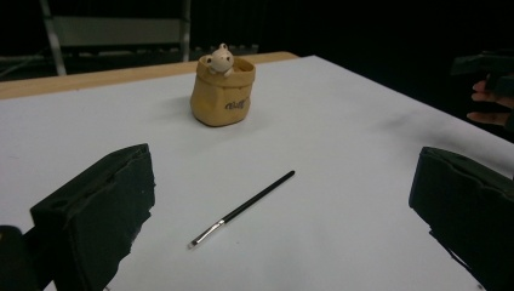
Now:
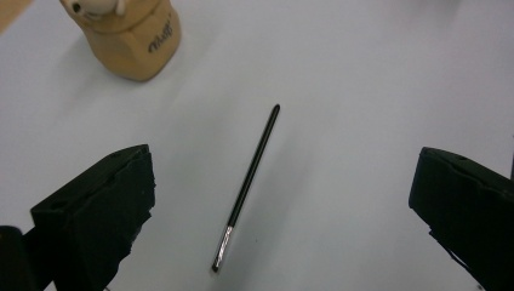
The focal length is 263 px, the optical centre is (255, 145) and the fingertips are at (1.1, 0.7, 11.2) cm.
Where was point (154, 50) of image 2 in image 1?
[228, 108]
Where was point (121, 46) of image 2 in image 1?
[213, 95]
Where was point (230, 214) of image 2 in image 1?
[227, 215]
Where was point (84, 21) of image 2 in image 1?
[204, 73]
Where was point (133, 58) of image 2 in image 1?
[214, 106]
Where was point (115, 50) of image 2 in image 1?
[207, 97]
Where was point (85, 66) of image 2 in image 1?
[177, 107]
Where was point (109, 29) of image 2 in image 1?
[214, 82]
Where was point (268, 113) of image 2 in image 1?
[284, 173]
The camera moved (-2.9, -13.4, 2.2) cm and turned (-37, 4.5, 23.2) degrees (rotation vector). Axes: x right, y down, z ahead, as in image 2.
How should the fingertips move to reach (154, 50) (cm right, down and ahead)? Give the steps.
In image 1: (228, 108)
Lens distortion: small
With the camera's turn undone = (228, 108) rotated by (37, -4.5, -23.2) degrees = (131, -86)
Disparity in y = -86 - 50 = -136 px
Pixels from centre = -86 - 145 = -231 px
Depth = (focal length · move down - pixels from centre · move ahead) / disparity = (263 · (-13.4) - (-231) · 2.2) / (-136) = (-3524.2 - (-508.2)) / (-136) = -3016 / (-136) = 22.2 cm
Right of the camera = (x - centre x) · depth / focal length = (154 - 255) · 22.2 / 263 = -8.5 cm
Down from the camera = (y - centre y) · depth / focal length = (50 - 145) · 22.2 / 263 = -8.0 cm
Offset = (right, down, depth) - fingertips = (-8.5, -8.0, 22.2) - (1.1, 0.7, 11.2) = (-9.6, -8.7, 11.0) cm
Between the fingers? no
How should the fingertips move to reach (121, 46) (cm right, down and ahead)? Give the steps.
In image 1: (213, 95)
Lens distortion: small
With the camera's turn undone = (213, 95) rotated by (37, -4.5, -23.2) degrees = (100, -100)
Disparity in y = -100 - 46 = -146 px
Pixels from centre = -100 - 145 = -245 px
Depth = (focal length · move down - pixels from centre · move ahead) / disparity = (263 · (-13.4) - (-245) · 2.2) / (-146) = (-3524.2 - (-539)) / (-146) = -2985.2 / (-146) = 20.4 cm
Right of the camera = (x - centre x) · depth / focal length = (121 - 255) · 20.4 / 263 = -10.4 cm
Down from the camera = (y - centre y) · depth / focal length = (46 - 145) · 20.4 / 263 = -7.7 cm
Offset = (right, down, depth) - fingertips = (-10.4, -7.7, 20.4) - (1.1, 0.7, 11.2) = (-11.5, -8.4, 9.2) cm
Between the fingers? no
